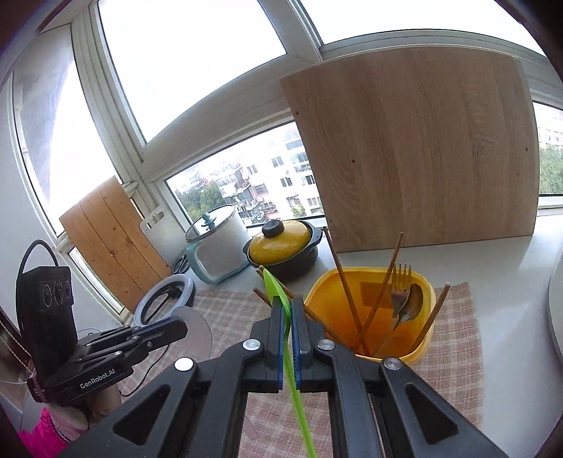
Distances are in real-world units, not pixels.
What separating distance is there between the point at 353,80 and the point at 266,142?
1.011 feet

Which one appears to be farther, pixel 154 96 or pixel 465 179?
pixel 154 96

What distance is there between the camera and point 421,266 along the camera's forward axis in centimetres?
37.5

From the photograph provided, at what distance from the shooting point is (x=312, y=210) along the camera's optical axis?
25.07 inches

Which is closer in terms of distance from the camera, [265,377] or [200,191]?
[265,377]

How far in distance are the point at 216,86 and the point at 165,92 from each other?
0.204 m

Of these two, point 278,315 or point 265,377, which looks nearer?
point 265,377

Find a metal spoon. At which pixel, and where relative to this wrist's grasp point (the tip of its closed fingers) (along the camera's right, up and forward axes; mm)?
(412, 303), offset (151, -32, 88)

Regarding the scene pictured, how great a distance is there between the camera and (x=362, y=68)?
270mm

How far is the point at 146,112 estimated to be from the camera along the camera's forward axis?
0.529 meters

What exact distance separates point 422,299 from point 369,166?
273 millimetres

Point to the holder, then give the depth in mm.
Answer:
(415, 352), 145 mm

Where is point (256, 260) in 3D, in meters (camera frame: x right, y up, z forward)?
(-0.059, -0.035, 0.476)

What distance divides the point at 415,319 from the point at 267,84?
49.6cm

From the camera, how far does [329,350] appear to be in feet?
0.250

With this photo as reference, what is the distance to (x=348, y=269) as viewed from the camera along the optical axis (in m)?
0.264

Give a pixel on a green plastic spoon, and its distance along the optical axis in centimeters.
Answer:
(273, 287), 12.1 centimeters

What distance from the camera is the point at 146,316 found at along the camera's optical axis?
0.586 metres

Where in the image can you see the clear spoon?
[197,326]

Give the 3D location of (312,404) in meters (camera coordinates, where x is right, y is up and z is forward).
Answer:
(0.043, -0.235, 0.254)

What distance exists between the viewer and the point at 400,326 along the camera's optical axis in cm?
24.3

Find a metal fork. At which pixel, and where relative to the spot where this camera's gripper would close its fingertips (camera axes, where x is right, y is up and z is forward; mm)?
(401, 278), offset (136, -3, 94)
